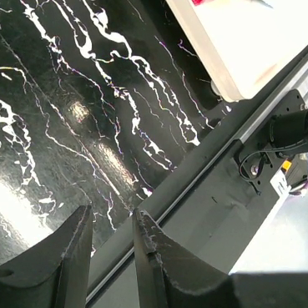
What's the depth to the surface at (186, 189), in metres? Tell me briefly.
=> It's 0.432 meters away.
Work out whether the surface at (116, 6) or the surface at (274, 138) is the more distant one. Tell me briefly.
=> The surface at (274, 138) lies farther out.
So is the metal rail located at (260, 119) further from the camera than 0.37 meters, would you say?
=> yes
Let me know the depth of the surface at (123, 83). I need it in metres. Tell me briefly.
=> 0.395 meters.
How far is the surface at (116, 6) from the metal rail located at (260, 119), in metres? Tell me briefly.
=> Close to 0.274 meters.
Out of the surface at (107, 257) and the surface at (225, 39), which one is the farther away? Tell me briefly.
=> My answer is the surface at (225, 39).
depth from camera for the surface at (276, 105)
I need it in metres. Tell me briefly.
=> Roughly 0.552 meters from the viewpoint.
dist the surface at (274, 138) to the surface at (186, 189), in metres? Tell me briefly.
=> Roughly 0.176 meters in a straight line.
